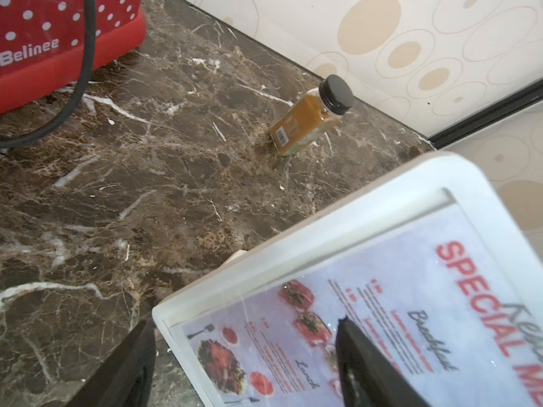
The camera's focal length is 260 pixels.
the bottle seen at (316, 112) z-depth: 30 centimetres
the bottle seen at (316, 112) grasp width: 5 centimetres
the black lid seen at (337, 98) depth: 29 centimetres
